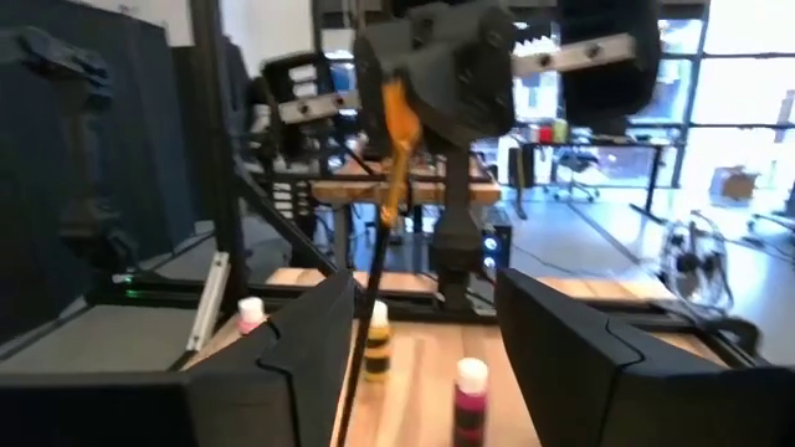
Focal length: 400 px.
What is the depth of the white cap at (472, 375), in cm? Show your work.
True span ~ 3.2 cm
Opposite edges: (472, 358), (472, 394)
Span in pixels = 394 - 358 = 36 px
Depth = focal length * true span / span in pixels = 400 * 3.2 / 36 = 35.6 cm
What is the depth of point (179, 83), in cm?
315.8
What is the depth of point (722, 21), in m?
3.947
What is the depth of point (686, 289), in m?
2.093
